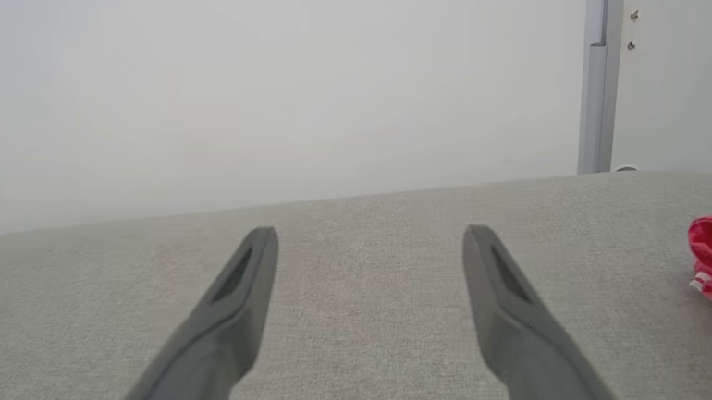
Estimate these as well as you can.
**Question:** please estimate depth for the spot at pixel (71,185)
**Answer:** Approximately 28.1in

**Question:** How far would I have to move to get from the spot at pixel (225,194) to the spot at pixel (145,35) in a straight line?
**Answer:** Approximately 9.9in

**Question:** Which lies at a shorter distance from the camera: the spot at pixel (225,194) or the spot at pixel (330,208)?
**Answer:** The spot at pixel (330,208)

**Question:** please estimate depth for the spot at pixel (656,191)
**Answer:** Approximately 16.5in

**Question:** depth of the spot at pixel (329,385)
**Answer:** Approximately 10.7in

**Question:** How far back from the lens is the spot at pixel (590,95)?
**Answer:** Approximately 23.8in

**Question:** How far into the scene is the spot at pixel (145,35), counting from the camera?
**Answer:** Approximately 23.4in

